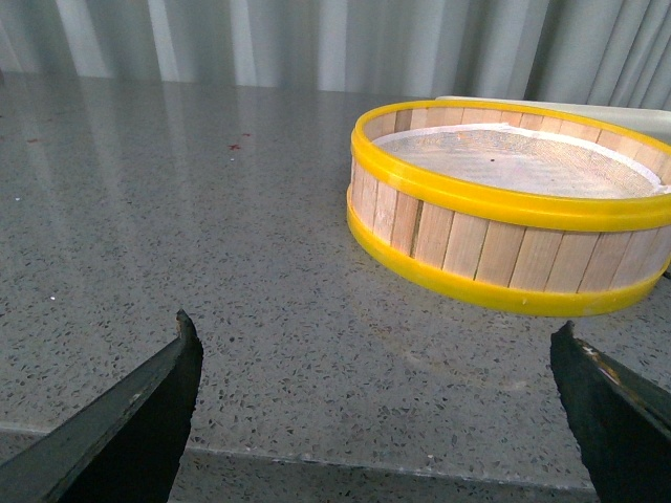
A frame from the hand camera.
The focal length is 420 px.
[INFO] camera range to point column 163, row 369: 8.1 cm
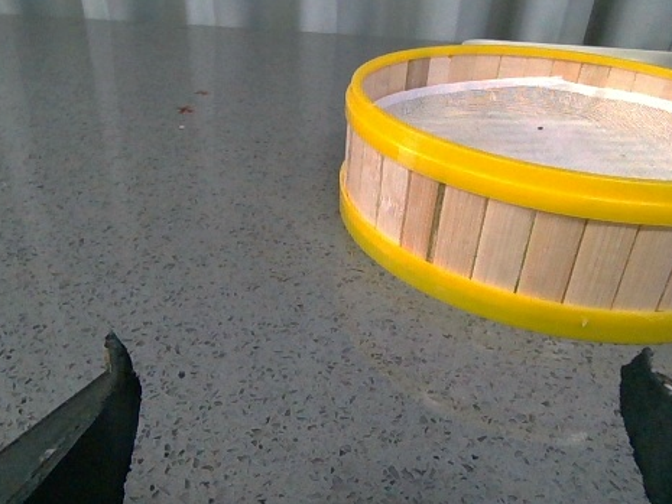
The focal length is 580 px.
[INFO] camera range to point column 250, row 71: 56.2 cm
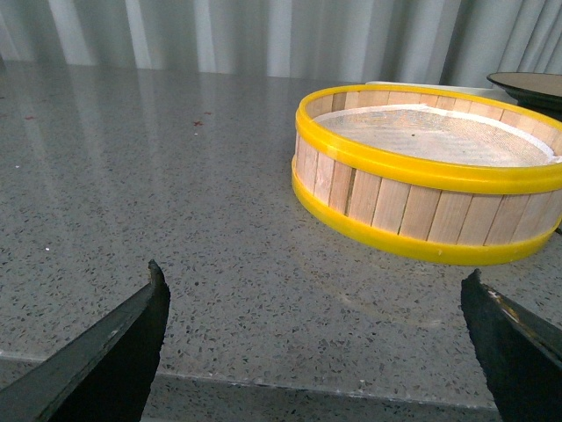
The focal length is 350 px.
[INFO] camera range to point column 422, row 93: 37.5 cm
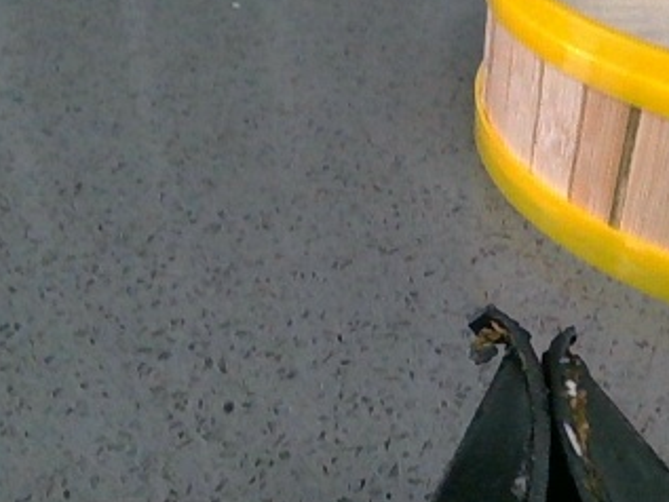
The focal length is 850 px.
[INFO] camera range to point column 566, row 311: 21.5 cm
